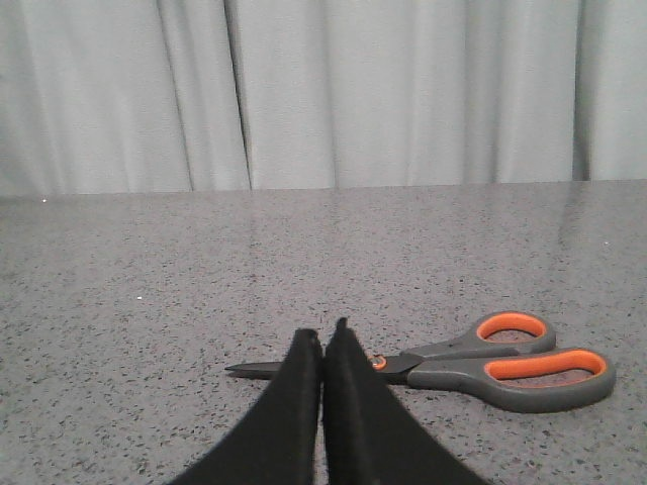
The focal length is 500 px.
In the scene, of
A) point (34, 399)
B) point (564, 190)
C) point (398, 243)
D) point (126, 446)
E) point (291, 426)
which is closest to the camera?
point (291, 426)

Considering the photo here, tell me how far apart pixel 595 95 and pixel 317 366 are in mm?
620

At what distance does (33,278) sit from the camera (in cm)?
39.3

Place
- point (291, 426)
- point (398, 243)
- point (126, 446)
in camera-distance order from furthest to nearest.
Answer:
point (398, 243) → point (126, 446) → point (291, 426)

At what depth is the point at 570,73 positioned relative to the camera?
0.576m

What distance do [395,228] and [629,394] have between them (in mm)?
253

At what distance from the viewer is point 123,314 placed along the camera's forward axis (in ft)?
1.102

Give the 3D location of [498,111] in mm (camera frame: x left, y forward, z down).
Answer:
(-206, 591, -131)

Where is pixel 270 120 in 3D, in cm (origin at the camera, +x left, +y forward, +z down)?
(6.2, 57.4, -11.7)

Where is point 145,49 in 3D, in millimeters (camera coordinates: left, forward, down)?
(195, 548, -189)

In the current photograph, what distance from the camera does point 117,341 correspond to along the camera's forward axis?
30.7cm

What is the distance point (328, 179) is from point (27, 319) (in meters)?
0.362

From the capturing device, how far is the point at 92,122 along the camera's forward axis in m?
0.577

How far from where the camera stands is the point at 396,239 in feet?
1.475

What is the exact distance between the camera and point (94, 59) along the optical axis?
552 mm

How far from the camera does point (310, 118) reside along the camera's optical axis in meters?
0.579

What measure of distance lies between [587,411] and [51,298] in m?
0.347

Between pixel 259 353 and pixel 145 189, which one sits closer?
pixel 259 353

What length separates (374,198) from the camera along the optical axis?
0.564 m

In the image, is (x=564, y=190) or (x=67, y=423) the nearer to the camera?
(x=67, y=423)

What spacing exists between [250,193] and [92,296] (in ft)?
0.856

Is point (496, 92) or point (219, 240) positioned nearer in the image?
point (219, 240)

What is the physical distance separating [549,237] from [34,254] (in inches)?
17.83
